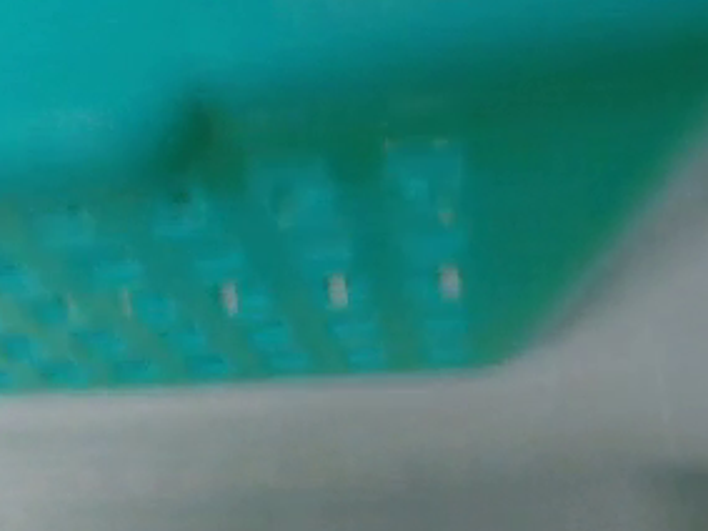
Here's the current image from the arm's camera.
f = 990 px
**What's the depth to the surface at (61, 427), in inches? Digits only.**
5.9

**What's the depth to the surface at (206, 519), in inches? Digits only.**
5.5

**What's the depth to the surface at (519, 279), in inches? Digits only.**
4.1

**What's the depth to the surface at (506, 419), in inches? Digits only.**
5.7

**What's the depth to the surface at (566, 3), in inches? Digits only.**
1.8

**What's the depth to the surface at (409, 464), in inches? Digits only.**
5.6

